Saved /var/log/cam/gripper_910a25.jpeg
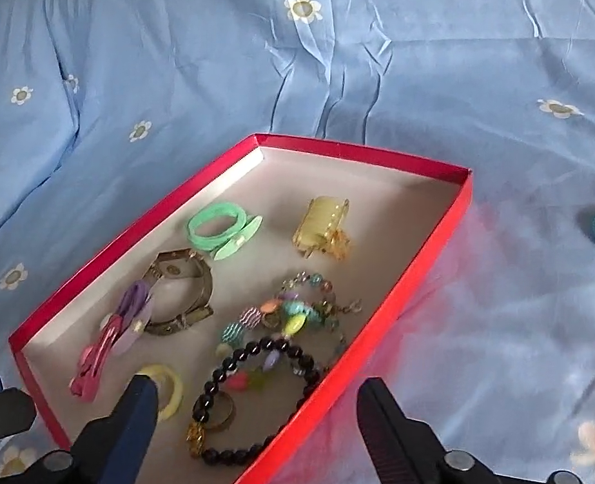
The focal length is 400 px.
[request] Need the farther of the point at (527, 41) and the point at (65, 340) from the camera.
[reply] the point at (527, 41)
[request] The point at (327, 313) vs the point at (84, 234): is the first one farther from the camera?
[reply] no
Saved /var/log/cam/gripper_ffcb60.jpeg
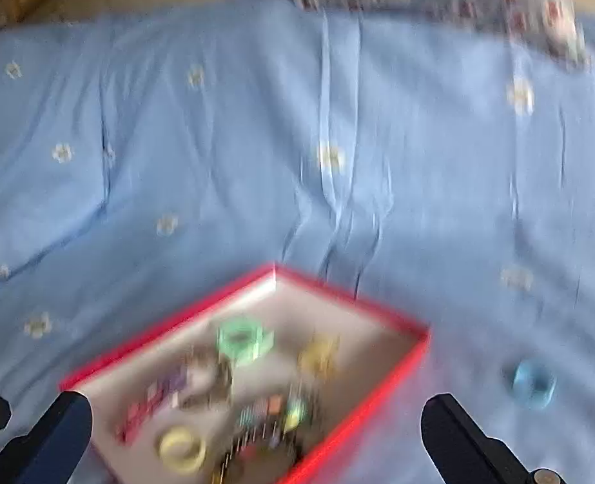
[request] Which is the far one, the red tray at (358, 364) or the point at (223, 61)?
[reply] the point at (223, 61)
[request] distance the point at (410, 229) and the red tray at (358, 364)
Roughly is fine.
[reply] roughly 26 cm
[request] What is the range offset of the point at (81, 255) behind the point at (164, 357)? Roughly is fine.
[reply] roughly 30 cm
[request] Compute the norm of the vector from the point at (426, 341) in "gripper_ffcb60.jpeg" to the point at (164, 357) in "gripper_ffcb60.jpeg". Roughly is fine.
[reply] roughly 26 cm
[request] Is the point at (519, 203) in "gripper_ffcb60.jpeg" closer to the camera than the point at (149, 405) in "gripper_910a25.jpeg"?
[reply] no
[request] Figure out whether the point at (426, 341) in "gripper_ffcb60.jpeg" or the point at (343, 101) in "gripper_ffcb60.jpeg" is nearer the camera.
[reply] the point at (426, 341) in "gripper_ffcb60.jpeg"
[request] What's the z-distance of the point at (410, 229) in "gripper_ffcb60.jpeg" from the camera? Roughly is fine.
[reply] roughly 55 cm
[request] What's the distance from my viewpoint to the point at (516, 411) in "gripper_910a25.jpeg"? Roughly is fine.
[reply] roughly 14 cm
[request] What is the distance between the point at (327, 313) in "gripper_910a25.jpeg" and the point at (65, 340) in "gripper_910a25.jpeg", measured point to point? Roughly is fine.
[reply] roughly 20 cm
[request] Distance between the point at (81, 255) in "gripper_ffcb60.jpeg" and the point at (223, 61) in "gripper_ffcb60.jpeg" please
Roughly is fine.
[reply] roughly 46 cm
